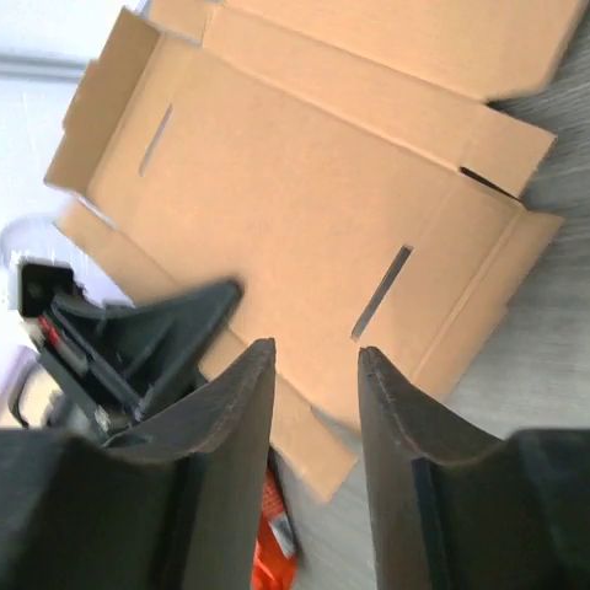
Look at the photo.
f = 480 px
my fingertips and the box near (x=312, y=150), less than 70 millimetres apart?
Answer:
No
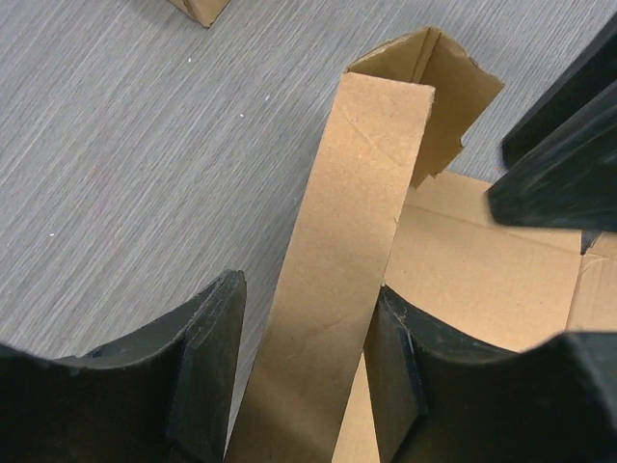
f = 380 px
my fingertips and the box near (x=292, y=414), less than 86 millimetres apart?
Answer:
Yes
